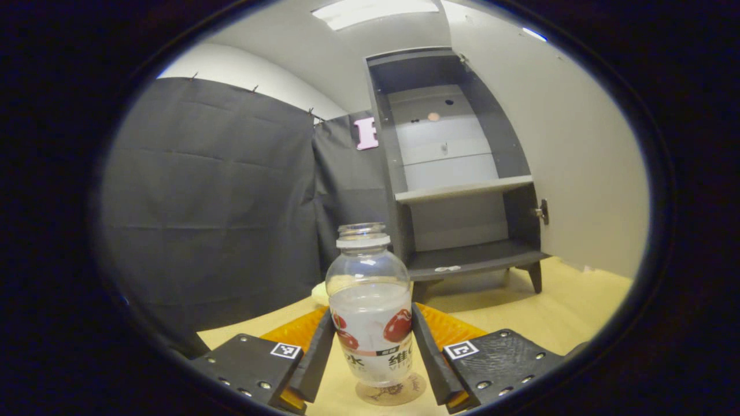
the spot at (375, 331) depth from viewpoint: 90 mm
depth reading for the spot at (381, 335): 90 mm
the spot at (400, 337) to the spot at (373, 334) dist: 21 mm
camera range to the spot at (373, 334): 90 mm
